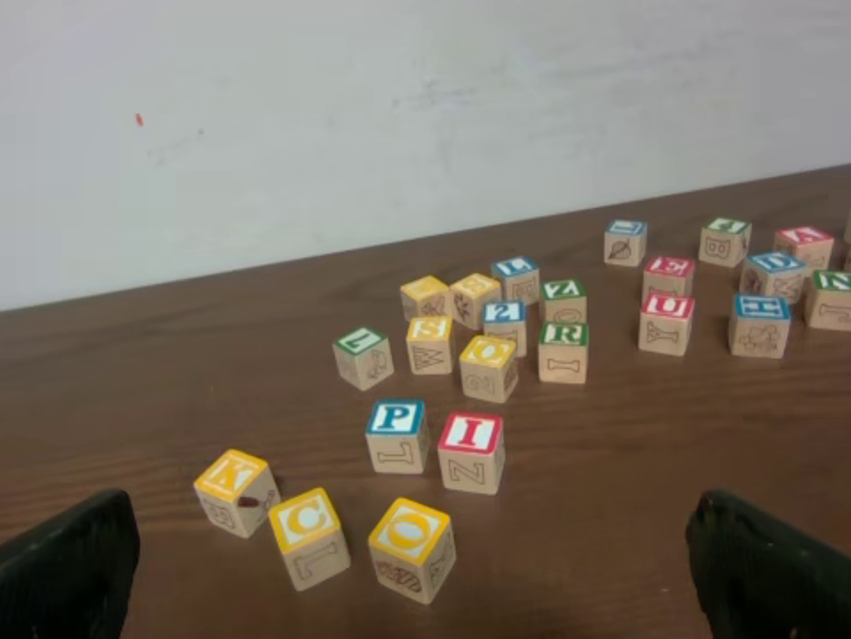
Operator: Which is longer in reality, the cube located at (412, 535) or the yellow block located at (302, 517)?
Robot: The cube
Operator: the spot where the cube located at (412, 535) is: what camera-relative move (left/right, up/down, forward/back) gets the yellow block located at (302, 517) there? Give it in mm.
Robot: Right: 53 millimeters, down: 2 millimeters, back: 17 millimeters
